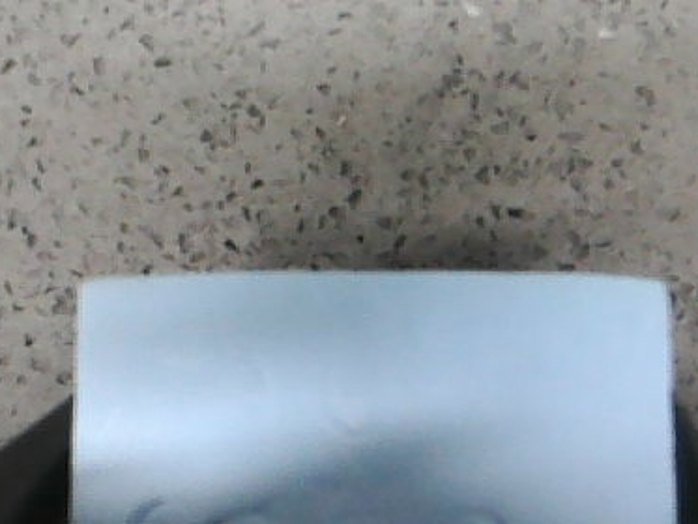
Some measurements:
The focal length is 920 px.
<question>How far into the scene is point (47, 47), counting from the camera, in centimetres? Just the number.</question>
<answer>15.8</answer>
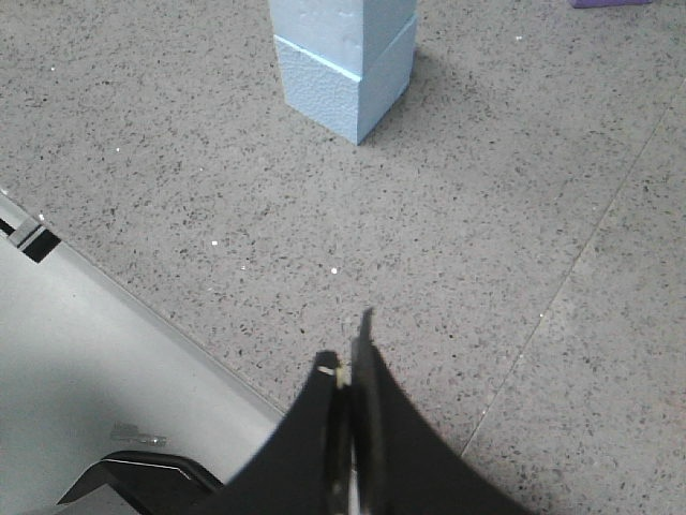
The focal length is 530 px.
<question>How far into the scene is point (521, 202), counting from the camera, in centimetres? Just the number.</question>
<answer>32.2</answer>
